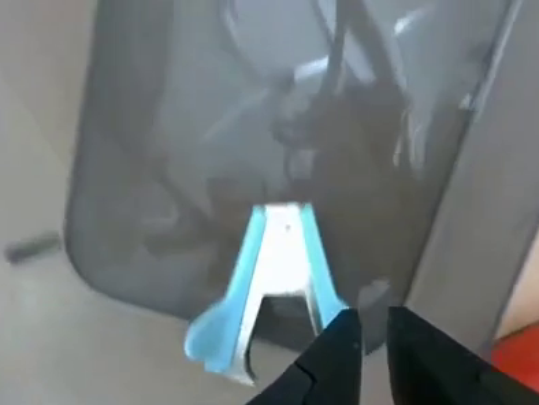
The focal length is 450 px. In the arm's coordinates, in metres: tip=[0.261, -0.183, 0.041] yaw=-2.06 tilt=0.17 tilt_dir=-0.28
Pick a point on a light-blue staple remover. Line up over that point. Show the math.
Light-blue staple remover: pixel (267, 285)
Going straight down, the gripper lands at: (365, 278)
Offset right in the image: about -0.030 m
Offset up in the image: about 0.003 m
Image right, in the arm's axes = (cos(yaw), sin(yaw)) = (cos(-2.06), sin(-2.06)) = (-0.470, -0.883)
Image up, in the arm's axes = (-sin(yaw), cos(yaw)) = (0.883, -0.470)
Move = offset right * image right + offset up * image up = -0.030 * (-0.470, -0.883) + 0.003 * (0.883, -0.470) = (0.017, 0.025) m
Goal = tip + move = (0.261, -0.183) + (0.017, 0.025) = (0.278, -0.158) m
Distance to move = sqrt(0.017^2 + 0.025^2) = 0.030 m
Lined up to begin with (within 0.02 m)? 0.030 >= 0.02, so no
